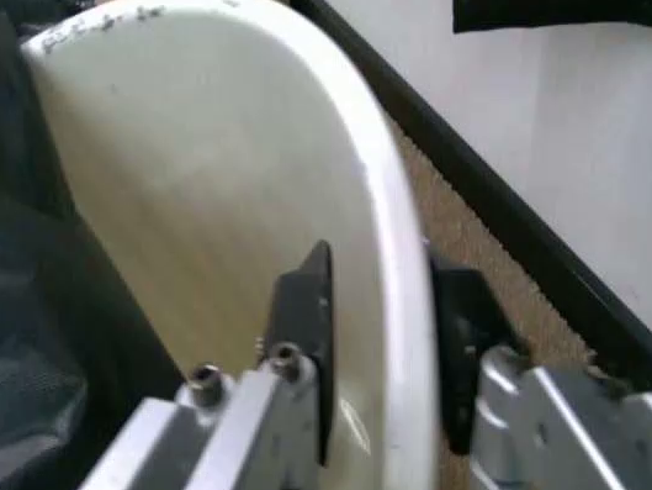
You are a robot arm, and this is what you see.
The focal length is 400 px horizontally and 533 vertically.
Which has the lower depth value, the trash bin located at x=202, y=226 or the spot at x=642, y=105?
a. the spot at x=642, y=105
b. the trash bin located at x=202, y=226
b

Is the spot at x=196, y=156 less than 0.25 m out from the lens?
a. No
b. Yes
b

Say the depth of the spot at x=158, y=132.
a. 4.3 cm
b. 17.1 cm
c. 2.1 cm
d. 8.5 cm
b

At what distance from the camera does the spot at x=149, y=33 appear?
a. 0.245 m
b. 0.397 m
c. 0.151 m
c

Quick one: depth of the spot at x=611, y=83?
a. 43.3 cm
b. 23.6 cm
b

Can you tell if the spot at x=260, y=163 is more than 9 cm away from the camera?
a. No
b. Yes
b

